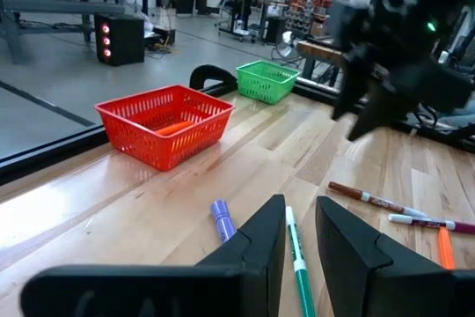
In standard pixel coordinates, does the green marker at [302, 281] have a larger x-coordinate than the purple marker at [220, 211]? -> Yes
Two claims: the purple marker at [220, 211] is to the left of the green marker at [302, 281], or the purple marker at [220, 211] is to the right of the green marker at [302, 281], from the camera's view. Which direction appears in the true claim: right or left? -> Left
Moving your eyes upward from the bottom of the picture, which do you hit first: the purple marker at [220, 211] or the green marker at [302, 281]? -> The green marker
If the image is covered over from the bottom upward, is the purple marker at [220, 211] hidden before the green marker at [302, 281]? -> No
